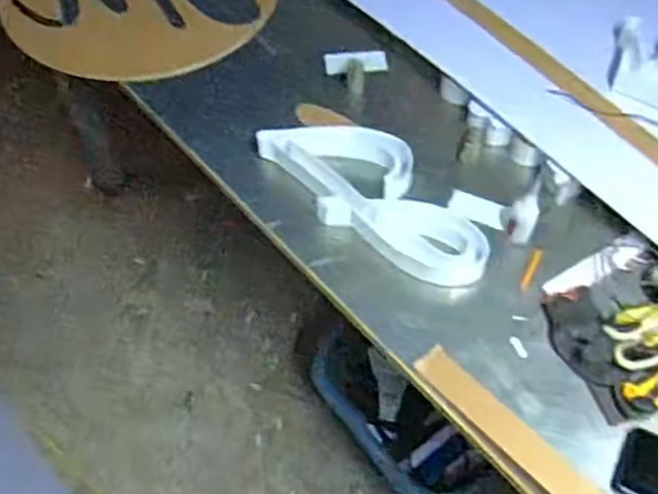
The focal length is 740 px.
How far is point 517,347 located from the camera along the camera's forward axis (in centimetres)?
85.9

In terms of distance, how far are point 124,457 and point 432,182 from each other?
93.3 cm

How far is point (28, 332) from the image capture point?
5.655 ft

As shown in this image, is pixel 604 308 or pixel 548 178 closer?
pixel 604 308

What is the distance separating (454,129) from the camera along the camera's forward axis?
3.477 feet

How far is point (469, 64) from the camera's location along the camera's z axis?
1.06m

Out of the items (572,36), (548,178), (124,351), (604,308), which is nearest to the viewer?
(604,308)

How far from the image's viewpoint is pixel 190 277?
1758 millimetres

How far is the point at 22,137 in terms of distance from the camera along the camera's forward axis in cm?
175.2

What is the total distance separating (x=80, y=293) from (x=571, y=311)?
48.54 inches

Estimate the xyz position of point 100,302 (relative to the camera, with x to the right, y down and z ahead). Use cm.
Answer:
(-52.2, 12.8, 174.1)

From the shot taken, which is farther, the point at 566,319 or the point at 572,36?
the point at 572,36

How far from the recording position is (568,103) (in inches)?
39.28

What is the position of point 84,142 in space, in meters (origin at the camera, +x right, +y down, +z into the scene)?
(-0.576, -0.249, 1.784)

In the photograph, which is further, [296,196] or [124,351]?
[124,351]

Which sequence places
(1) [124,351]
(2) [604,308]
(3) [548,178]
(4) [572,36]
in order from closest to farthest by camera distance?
(2) [604,308] → (3) [548,178] → (4) [572,36] → (1) [124,351]

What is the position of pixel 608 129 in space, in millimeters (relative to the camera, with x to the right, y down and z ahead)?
(377, -158, 977)

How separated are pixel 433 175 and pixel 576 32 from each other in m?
0.40

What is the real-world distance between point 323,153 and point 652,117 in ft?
1.52

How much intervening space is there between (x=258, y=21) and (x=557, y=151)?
52.6 cm

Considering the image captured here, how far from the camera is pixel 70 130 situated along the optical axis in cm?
176.8

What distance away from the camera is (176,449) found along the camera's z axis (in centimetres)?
155.0

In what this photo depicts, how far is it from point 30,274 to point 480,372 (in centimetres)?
125.2
